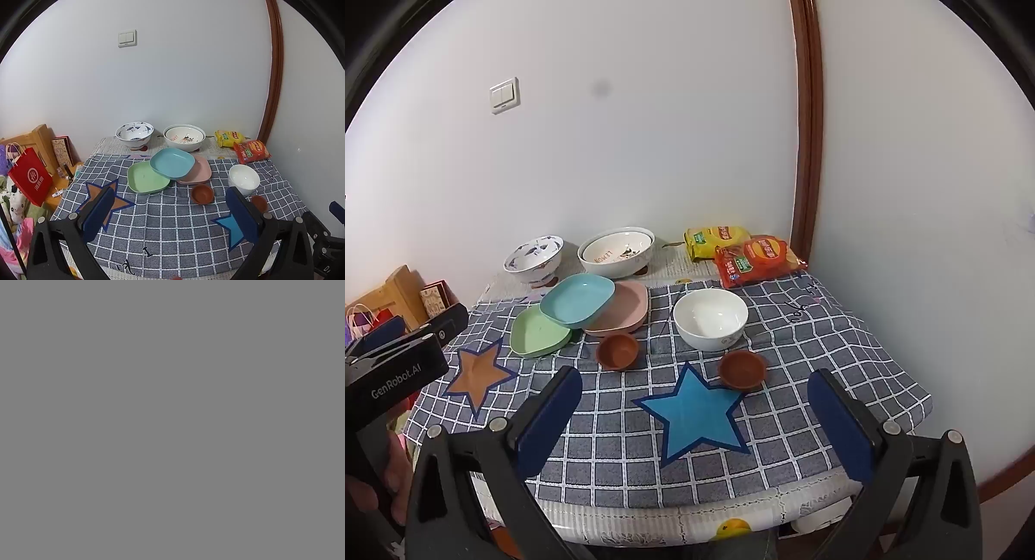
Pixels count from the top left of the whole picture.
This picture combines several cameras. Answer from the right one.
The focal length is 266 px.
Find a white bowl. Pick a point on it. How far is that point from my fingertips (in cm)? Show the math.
Where the fingertips would meet: at (698, 367), depth ≈ 12.9 cm
White bowl: at (710, 319), depth ≈ 47.3 cm
Ahead = object depth - fingertip depth = 47.3 - 12.9 = 34.4 cm
Right of the fingertips ≈ 2.6 cm
Down from the fingertips ≈ 1.0 cm
Straight-line distance = sqrt(ahead^2 + right^2 + down^2) = sqrt(34.4^2 + 2.6^2 + 1.0^2) = 34.5 cm
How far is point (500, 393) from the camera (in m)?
0.358
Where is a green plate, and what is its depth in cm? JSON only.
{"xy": [538, 335], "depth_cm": 47.6}
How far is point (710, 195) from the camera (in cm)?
70.4
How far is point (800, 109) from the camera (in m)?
0.567
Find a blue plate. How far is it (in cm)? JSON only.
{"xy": [578, 300], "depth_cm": 50.6}
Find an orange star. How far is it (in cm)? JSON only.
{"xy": [476, 372], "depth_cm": 37.4}
